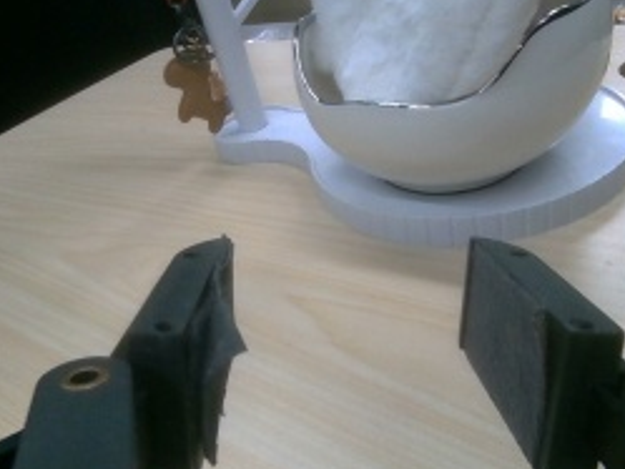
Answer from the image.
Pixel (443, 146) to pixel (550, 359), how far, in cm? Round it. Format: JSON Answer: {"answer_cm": 15}
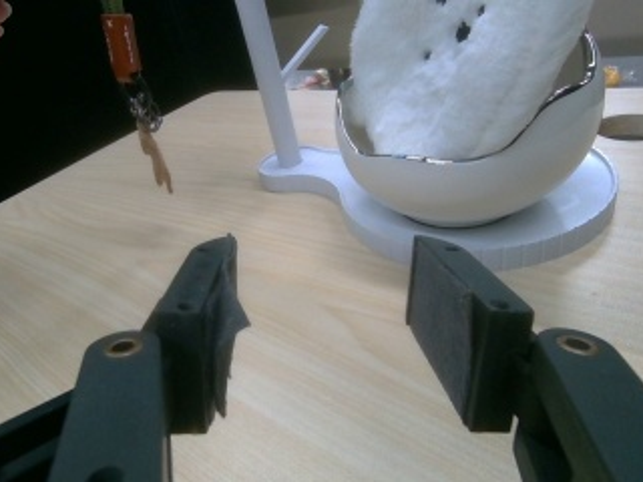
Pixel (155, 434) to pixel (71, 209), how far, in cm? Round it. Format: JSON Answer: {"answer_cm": 43}
